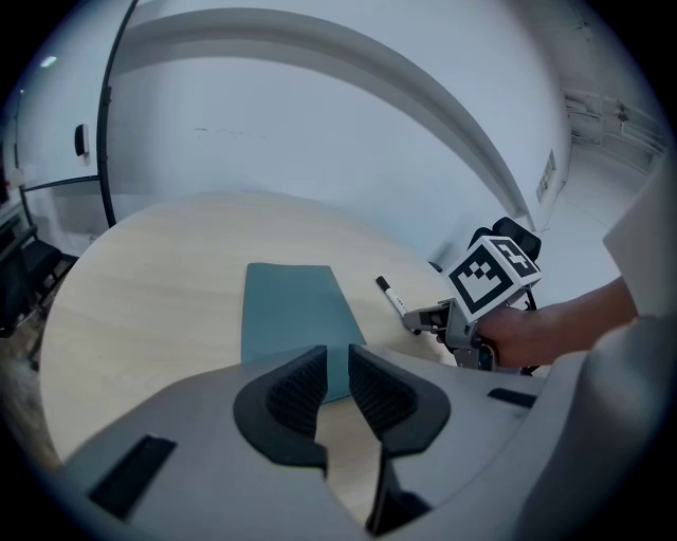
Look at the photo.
- What's the distance to the teal notebook at (291, 312) from the camera position? Measure in cm. Use a full sentence.
- Measured from the camera, the teal notebook at (291, 312) is 21.8 centimeters away.
- In terms of distance from the camera, does the surface at (325, 338) exceed the white marker at (391, 299)?
- no
- Depth-wise, which is further back, the surface at (443, 311) or the surface at (278, 155)? Use a full sentence.
- Comparing the surface at (443, 311) with the surface at (278, 155), the object at greater depth is the surface at (278, 155).
- is the camera less than 13 centimeters away from the surface at (409, 327)
- no
